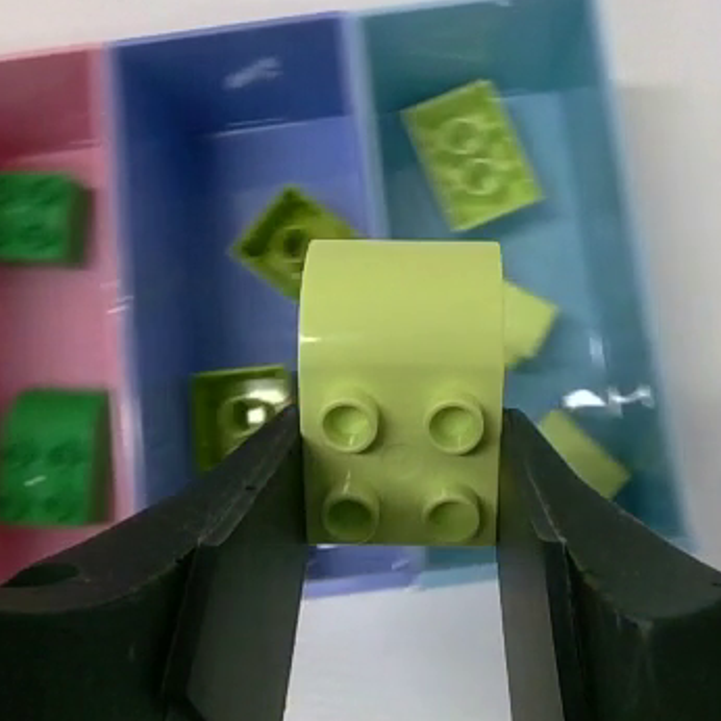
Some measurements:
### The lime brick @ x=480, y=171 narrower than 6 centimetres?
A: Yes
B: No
A

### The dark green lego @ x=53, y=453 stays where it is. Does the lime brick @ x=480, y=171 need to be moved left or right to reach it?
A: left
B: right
A

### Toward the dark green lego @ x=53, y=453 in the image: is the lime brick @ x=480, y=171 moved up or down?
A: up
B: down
B

